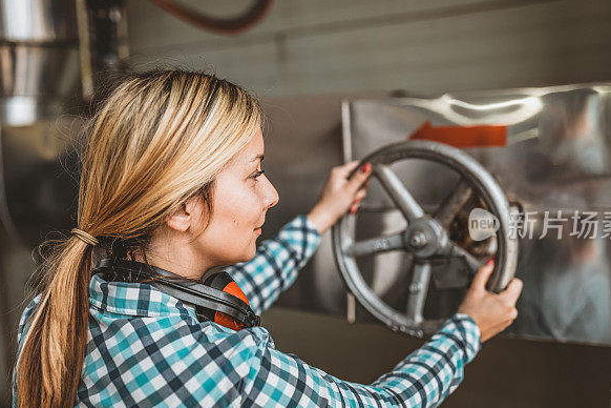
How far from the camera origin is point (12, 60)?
2185mm

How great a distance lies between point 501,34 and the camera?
2432mm

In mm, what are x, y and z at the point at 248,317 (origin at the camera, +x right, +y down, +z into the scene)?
(-78, 153, 914)

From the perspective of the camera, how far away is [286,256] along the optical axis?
1.37m

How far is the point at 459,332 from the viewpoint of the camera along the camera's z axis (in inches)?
41.7

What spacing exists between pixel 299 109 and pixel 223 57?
5.30 feet

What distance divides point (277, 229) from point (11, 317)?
1878 millimetres

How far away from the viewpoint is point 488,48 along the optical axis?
97.0 inches

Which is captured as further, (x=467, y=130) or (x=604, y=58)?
(x=604, y=58)

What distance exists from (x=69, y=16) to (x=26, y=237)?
750 millimetres

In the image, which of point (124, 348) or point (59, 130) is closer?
point (124, 348)

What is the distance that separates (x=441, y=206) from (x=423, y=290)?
0.53 feet

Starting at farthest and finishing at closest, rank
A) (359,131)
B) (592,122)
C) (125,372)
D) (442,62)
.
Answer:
(442,62) > (359,131) > (592,122) > (125,372)

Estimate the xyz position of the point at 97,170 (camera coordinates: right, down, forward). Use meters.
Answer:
(-0.28, -0.04, 0.89)

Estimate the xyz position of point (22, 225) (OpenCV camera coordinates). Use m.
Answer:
(-0.94, 0.07, 2.23)

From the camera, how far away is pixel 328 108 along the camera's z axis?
1549 mm

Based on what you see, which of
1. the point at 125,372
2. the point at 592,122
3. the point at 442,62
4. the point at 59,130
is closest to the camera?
the point at 125,372

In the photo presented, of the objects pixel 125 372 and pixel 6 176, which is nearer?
pixel 125 372

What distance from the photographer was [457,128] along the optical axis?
136 cm

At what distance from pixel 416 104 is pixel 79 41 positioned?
134cm

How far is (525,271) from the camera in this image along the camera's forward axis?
4.37 feet

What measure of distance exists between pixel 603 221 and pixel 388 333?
143 cm

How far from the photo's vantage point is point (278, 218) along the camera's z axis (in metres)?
1.64
